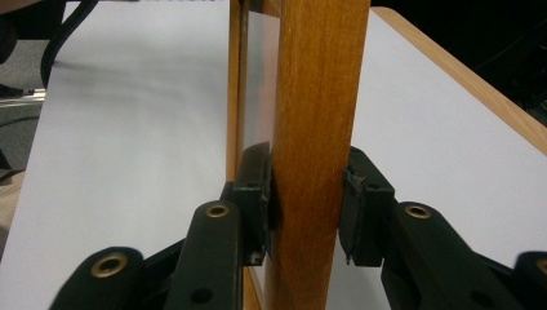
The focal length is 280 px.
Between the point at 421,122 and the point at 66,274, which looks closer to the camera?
the point at 66,274

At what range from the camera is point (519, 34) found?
122.4 centimetres

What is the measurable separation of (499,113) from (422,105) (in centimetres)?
13.5

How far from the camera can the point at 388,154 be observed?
28.4 cm

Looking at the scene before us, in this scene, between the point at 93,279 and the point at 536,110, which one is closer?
the point at 93,279

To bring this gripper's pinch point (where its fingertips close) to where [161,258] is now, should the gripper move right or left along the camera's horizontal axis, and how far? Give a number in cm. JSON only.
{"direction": "left", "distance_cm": 3.5}

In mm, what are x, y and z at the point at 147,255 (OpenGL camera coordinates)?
(-87, -70, -194)

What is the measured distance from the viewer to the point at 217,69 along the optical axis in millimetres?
350

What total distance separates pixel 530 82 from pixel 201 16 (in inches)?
66.52

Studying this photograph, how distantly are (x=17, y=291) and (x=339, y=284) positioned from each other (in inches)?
8.06

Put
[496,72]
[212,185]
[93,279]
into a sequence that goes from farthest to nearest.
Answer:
[496,72]
[212,185]
[93,279]

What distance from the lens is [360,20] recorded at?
0.07 meters

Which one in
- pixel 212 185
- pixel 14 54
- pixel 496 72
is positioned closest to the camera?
pixel 212 185

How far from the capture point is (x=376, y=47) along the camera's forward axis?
0.43 m

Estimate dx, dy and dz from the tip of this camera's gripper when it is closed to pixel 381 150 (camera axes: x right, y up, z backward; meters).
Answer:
(0.102, 0.011, -0.174)

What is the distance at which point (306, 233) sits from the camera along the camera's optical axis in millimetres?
84

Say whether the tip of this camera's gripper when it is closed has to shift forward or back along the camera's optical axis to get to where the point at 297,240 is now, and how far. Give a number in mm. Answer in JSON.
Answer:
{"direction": "back", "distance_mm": 27}

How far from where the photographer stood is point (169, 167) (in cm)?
24.5

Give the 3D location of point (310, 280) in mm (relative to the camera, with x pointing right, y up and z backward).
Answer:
(12, -41, -90)

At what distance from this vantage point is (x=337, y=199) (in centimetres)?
8.3

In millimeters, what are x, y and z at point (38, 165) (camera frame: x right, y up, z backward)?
(-194, -9, -230)

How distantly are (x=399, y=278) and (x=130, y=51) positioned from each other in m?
0.39

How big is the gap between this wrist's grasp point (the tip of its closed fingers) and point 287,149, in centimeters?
3.7

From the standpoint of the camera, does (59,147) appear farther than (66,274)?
Yes

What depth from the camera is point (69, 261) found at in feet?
0.61

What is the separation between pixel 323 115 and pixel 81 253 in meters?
0.20

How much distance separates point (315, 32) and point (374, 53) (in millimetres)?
402
